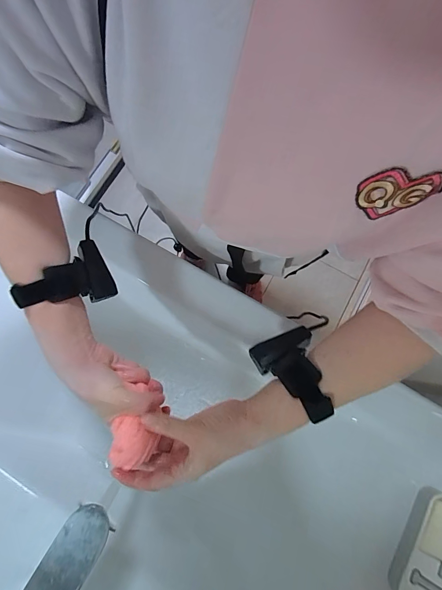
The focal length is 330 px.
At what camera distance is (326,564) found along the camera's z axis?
0.48 m

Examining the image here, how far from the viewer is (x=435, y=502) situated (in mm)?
429

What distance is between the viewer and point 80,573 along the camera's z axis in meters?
0.32

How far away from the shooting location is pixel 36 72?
0.688 ft

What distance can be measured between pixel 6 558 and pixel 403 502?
1.636ft

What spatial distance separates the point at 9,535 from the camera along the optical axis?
0.46 meters

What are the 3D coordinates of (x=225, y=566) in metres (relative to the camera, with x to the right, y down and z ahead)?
(0.002, 0.366, 0.511)

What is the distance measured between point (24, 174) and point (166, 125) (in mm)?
136

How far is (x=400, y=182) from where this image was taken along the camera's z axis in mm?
205

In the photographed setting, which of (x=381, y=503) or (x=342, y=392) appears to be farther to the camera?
(x=381, y=503)

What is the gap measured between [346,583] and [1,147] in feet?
1.97

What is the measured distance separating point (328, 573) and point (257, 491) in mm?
119

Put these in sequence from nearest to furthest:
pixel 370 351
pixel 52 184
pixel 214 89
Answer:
pixel 214 89 < pixel 52 184 < pixel 370 351

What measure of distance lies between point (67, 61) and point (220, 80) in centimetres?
11.7

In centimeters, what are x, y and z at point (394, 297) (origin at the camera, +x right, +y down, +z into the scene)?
(14.4, -0.2, 29.2)

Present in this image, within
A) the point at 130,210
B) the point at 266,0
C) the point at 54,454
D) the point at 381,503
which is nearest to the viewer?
the point at 266,0

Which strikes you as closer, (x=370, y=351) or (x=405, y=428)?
(x=370, y=351)

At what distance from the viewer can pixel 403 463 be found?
47.3 centimetres

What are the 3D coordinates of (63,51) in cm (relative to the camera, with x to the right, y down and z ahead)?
(-10.8, -16.7, 20.2)

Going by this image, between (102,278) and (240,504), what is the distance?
40.0 cm

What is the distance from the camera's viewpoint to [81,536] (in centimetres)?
32.7

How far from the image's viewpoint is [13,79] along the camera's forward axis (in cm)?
20.9

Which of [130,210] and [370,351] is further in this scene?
[130,210]
